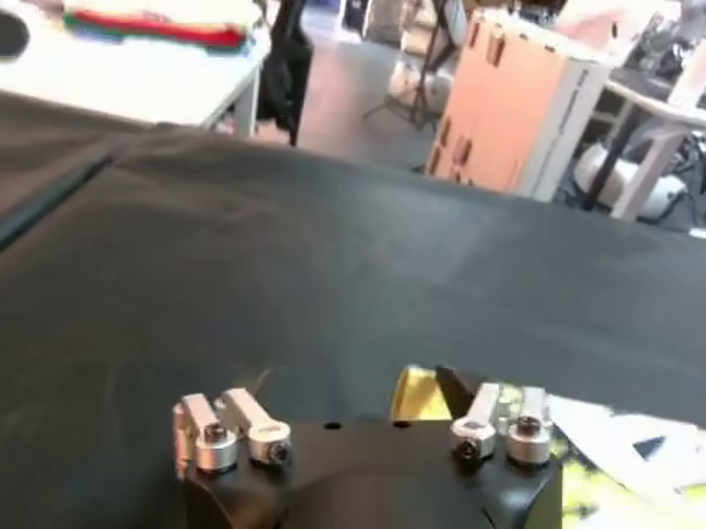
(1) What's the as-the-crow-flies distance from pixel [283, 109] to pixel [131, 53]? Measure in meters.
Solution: Roughly 1.110 m in a straight line.
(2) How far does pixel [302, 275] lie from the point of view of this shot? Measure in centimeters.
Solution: 33.9 cm from the camera.
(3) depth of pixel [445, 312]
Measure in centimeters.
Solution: Roughly 34.0 cm from the viewpoint.
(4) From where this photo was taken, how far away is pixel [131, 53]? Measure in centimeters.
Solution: 67.4 cm or so.
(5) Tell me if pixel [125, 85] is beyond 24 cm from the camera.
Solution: yes
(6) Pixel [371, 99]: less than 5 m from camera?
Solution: yes
